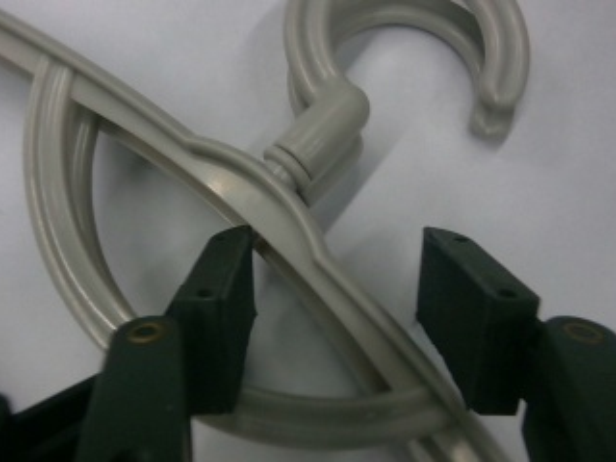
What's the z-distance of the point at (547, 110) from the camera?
about 4.9in

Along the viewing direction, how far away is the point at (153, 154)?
about 4.0in

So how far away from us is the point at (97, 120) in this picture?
about 4.1in

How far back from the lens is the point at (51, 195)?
about 3.8in

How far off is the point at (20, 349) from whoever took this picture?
about 4.3in

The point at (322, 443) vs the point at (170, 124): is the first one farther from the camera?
no

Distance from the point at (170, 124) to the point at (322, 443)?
about 3.0in

